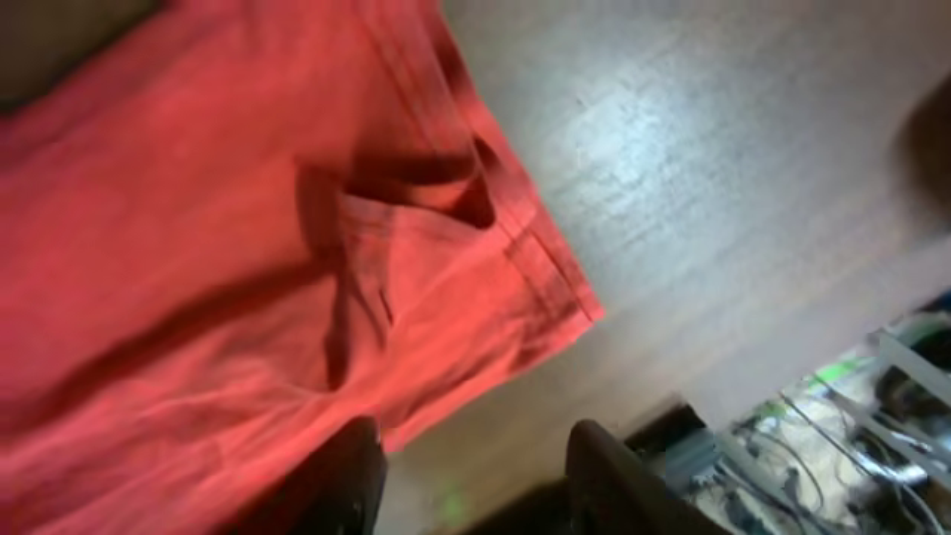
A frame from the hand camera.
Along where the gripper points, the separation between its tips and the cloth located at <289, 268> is 99 mm.
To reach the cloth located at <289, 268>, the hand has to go left.
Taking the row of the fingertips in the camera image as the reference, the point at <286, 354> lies above it.
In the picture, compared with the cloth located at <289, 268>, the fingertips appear lower.
